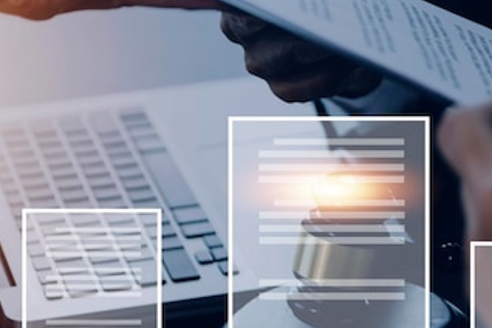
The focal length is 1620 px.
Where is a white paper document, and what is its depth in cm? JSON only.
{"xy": [412, 41], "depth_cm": 65.0}
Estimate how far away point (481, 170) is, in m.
0.556
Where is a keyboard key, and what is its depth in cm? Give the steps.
Pixel: (169, 180)
Endpoints: (149, 152), (186, 206)
Size in the image = sqrt((186 - 149)^2 + (206 - 152)^2) = 65 px
True size ≈ 3.5 cm
Depth = focal length * true size / size in the image = 1620 * 3.5 / 65 = 87.2 cm
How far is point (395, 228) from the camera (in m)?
0.715
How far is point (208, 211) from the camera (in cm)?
83.7
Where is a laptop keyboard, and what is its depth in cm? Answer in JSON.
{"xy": [102, 183], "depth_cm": 86.5}
